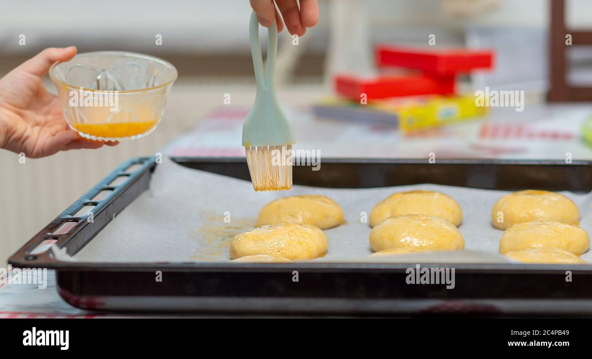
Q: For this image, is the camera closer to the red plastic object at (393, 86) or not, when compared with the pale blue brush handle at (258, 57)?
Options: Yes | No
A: No
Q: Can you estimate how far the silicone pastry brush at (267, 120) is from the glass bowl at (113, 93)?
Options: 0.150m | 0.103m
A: 0.150m
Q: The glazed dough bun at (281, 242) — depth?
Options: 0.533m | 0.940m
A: 0.940m
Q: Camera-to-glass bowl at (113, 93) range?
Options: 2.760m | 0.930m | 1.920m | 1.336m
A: 0.930m
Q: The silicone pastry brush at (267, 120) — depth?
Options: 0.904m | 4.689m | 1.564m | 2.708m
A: 0.904m
